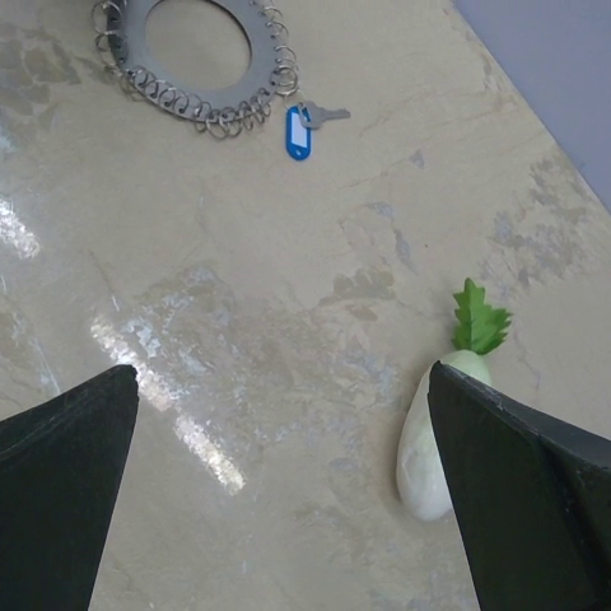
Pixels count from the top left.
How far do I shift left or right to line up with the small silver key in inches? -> Right by 1.2 in.
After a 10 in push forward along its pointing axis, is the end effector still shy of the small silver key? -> Yes.
